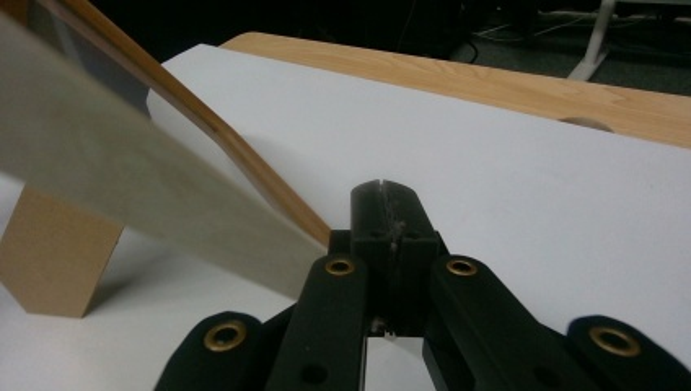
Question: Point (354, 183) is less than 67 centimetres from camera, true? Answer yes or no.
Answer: yes

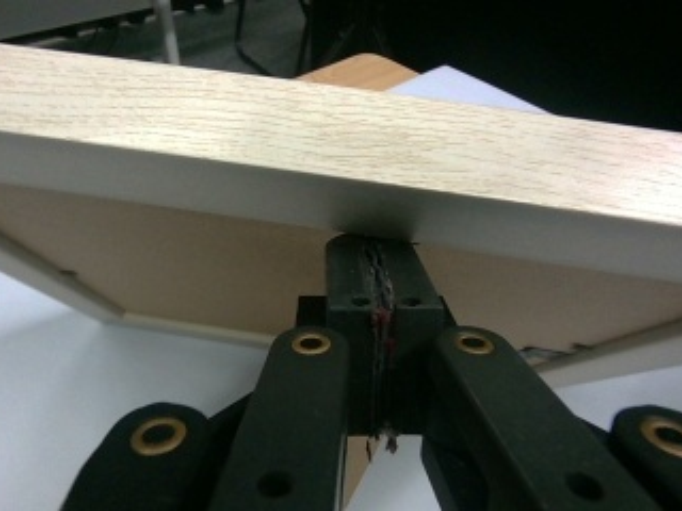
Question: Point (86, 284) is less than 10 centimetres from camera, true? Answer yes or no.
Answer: no

